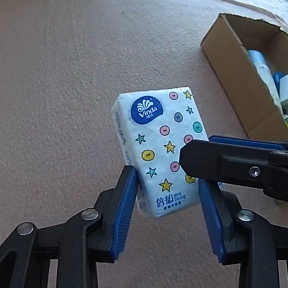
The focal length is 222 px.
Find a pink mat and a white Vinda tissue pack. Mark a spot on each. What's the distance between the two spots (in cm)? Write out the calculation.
Pink mat: at (4, 102), depth ~ 17.4 cm
White Vinda tissue pack: at (161, 147), depth ~ 12.2 cm
Offset in the image plane ~ 15.9 cm
Depth offset = 17.4 - 12.2 = 5.2 cm
Distance = sqrt(offset in the image plane**2 + depth offset**2) = sqrt(15.9**2 + 5.2**2) = 16.7 cm
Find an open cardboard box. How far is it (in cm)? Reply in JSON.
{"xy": [233, 64], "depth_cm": 26.7}
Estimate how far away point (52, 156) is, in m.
0.172
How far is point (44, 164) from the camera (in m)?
0.166
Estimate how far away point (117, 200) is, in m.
0.088
